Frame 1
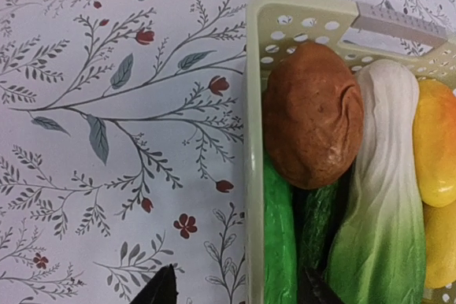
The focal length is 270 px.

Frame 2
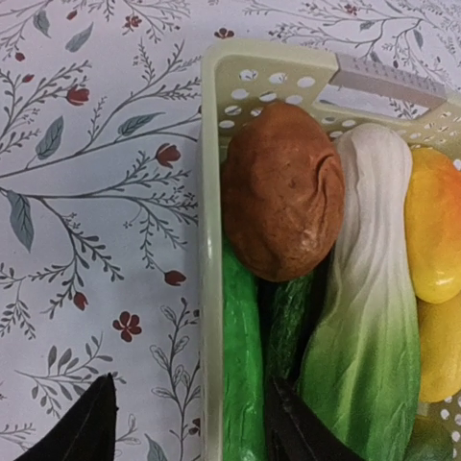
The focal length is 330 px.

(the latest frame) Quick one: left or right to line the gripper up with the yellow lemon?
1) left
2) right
2) right

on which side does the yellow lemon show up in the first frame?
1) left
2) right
2) right

